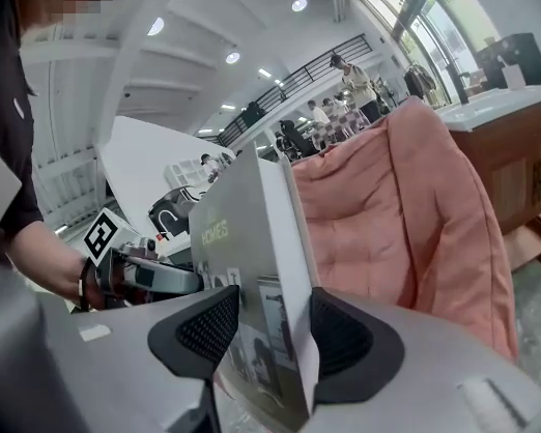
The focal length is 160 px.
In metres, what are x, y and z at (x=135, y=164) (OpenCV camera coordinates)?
(-2.620, -0.983, 2.404)

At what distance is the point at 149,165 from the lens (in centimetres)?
282.8

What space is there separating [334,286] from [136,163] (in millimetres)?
3704

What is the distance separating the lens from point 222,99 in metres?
5.774

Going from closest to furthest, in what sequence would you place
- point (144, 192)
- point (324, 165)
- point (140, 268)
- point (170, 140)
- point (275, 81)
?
point (140, 268) < point (324, 165) < point (144, 192) < point (170, 140) < point (275, 81)

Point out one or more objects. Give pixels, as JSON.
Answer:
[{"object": "book", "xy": [258, 294]}]

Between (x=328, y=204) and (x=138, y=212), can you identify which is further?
(x=138, y=212)

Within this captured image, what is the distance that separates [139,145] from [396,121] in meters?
4.154

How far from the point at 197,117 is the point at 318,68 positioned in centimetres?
578.8

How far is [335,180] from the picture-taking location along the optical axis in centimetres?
44.0

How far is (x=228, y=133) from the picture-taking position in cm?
690.7

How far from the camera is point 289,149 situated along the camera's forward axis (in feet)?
15.020

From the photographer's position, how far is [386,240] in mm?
353

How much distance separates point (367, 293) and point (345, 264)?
0.365 ft

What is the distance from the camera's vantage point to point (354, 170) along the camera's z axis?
39.6 cm

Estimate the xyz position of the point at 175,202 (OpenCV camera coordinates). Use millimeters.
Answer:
(-1276, -181, 1931)

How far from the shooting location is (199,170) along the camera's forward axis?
12.284 feet

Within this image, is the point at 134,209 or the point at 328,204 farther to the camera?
the point at 134,209
